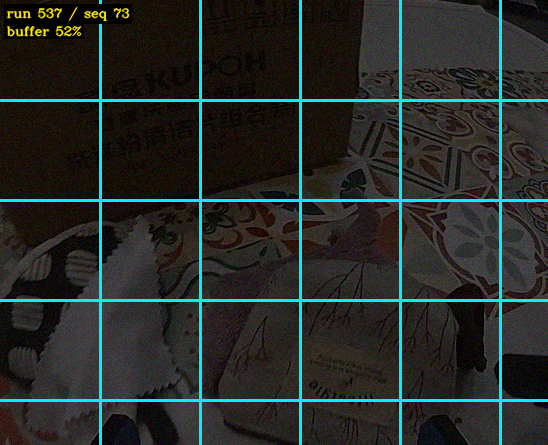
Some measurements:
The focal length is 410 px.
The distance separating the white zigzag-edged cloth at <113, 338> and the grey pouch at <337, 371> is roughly 4.0 inches.
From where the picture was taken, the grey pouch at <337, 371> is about 6.1 inches away.
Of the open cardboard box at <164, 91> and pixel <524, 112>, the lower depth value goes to the open cardboard box at <164, 91>.
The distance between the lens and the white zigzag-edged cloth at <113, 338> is 6.8 inches.
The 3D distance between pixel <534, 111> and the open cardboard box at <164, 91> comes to 15.7 inches.
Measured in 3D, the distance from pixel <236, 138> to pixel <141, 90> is 2.7 inches.
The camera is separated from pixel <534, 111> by 15.3 inches.
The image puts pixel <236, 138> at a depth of 9.8 inches.
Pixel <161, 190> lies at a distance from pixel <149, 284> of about 3.3 inches.
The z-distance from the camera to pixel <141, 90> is 8.0 inches.
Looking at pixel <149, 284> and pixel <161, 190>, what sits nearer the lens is pixel <149, 284>.
